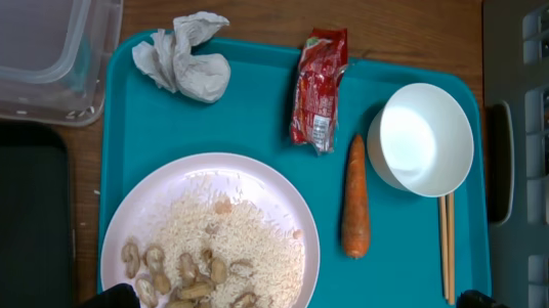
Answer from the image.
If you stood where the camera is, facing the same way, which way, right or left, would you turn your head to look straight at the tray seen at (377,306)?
right

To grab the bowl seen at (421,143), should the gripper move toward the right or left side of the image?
right

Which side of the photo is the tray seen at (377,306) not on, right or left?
left

